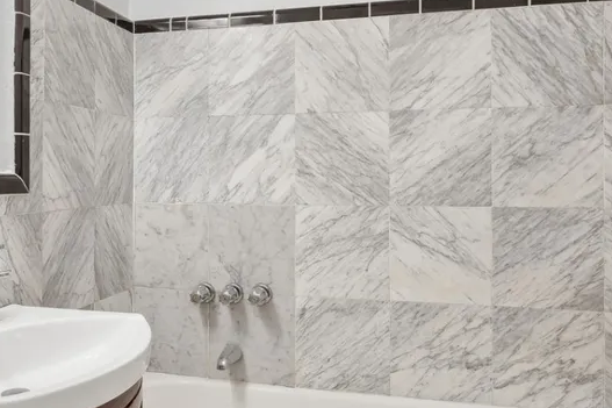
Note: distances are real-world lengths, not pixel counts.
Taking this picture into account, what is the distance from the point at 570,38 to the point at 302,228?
3.65 ft

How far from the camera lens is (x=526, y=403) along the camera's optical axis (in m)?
2.36

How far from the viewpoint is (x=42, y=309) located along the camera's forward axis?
5.40 feet

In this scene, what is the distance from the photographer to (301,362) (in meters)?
2.47

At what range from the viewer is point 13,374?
143cm

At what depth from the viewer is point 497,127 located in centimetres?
232

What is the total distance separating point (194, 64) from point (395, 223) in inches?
38.8

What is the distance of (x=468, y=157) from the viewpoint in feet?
7.65

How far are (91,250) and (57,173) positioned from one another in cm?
35

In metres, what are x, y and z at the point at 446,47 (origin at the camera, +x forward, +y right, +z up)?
(2.33, 0.48, 0.55)

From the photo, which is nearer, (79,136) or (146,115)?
(79,136)

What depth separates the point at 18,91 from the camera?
1781 millimetres

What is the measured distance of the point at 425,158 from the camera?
92.5 inches

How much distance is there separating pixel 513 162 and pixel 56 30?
159cm

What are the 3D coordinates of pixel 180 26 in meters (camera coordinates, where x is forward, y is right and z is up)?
(2.51, -0.51, 0.71)

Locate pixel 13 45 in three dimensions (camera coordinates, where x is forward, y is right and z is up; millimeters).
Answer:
(1766, -855, 461)

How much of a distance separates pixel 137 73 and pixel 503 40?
1.38 meters

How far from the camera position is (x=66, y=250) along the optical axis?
6.75 feet

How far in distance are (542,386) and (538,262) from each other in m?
0.43
